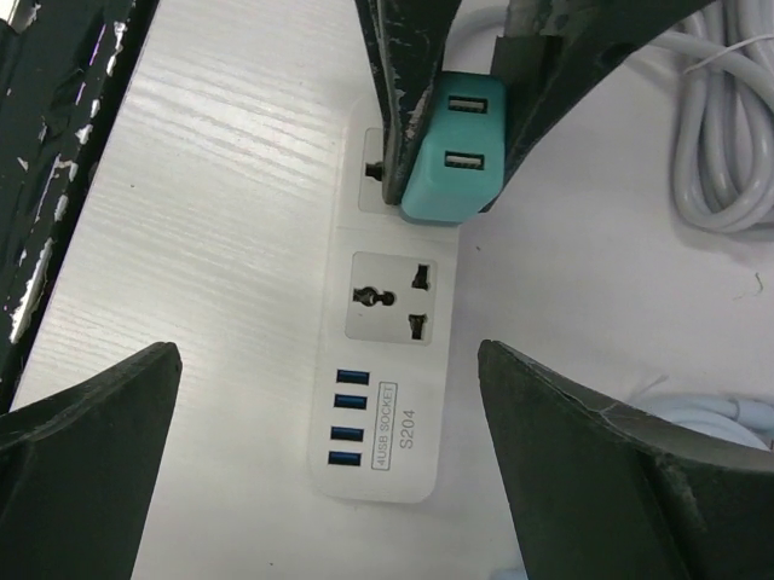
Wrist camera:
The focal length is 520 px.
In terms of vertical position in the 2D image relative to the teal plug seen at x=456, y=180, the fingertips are further down.
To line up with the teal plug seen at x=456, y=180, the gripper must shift right.
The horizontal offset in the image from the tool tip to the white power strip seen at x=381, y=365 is 0.02 metres right.
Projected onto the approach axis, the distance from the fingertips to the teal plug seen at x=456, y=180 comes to 0.05 metres.
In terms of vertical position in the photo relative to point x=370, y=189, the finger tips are further down.
